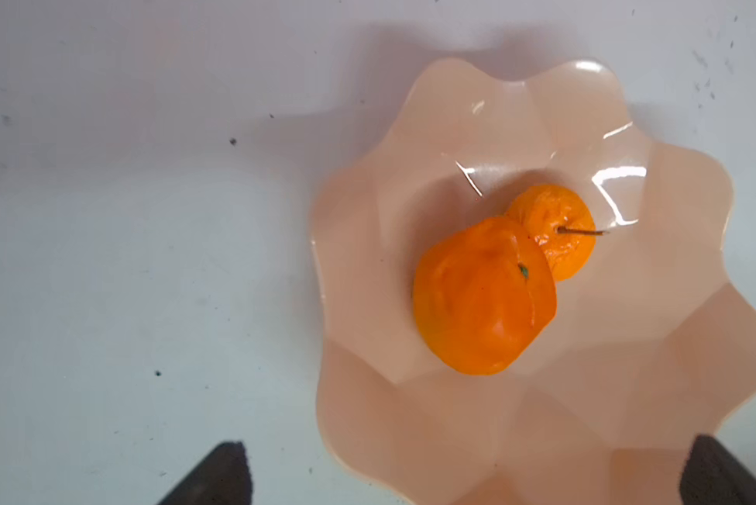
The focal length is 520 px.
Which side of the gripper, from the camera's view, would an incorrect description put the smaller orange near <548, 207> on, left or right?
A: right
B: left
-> B
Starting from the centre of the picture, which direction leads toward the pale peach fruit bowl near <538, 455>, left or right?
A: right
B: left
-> A
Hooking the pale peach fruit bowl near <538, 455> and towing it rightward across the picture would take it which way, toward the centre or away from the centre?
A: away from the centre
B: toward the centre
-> A
